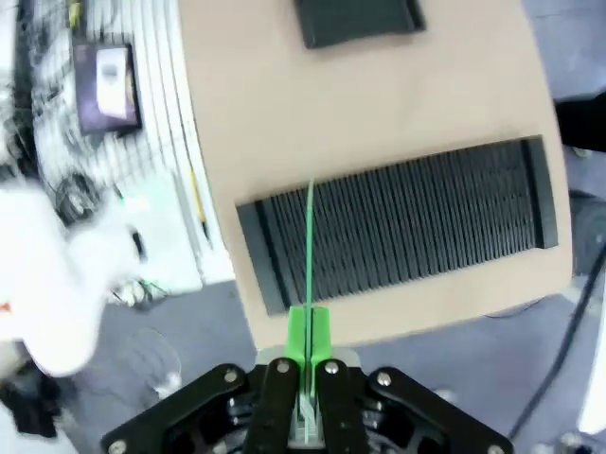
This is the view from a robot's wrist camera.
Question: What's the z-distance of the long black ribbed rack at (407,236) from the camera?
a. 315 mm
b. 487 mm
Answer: b. 487 mm

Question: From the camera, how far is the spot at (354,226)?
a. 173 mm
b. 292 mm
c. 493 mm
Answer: c. 493 mm

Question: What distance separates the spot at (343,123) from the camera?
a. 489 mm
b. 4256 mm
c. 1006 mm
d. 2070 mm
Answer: a. 489 mm

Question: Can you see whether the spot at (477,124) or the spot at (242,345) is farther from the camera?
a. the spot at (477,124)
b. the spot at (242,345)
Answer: b. the spot at (242,345)

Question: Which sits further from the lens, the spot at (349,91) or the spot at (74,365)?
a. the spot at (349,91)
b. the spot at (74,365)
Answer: a. the spot at (349,91)

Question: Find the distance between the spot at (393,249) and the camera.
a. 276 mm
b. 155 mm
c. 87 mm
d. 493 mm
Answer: d. 493 mm

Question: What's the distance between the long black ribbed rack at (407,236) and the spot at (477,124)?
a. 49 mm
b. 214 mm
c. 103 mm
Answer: b. 214 mm

